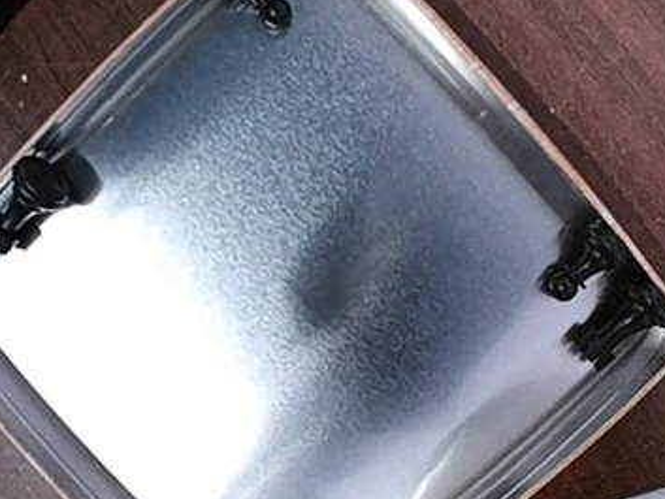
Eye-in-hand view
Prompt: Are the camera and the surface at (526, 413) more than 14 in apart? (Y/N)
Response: N

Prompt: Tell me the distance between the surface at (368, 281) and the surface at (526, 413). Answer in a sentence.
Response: As the crow flies, the surface at (368, 281) to the surface at (526, 413) is 2.4 in.

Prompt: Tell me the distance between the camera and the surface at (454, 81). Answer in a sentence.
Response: The scene depth at the surface at (454, 81) is 6.7 in.

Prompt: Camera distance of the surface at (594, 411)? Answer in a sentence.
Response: The depth of the surface at (594, 411) is 6.8 in.

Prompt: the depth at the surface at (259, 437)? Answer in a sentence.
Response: From the viewpoint of this photo, the surface at (259, 437) is 7.1 in away.

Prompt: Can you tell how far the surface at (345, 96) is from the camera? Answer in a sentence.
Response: From the lens, the surface at (345, 96) is about 6.7 in away.

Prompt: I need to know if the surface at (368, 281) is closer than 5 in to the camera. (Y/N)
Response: N

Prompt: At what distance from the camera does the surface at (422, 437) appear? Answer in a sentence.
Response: Seen from the camera, the surface at (422, 437) lies at a depth of 7.1 in.

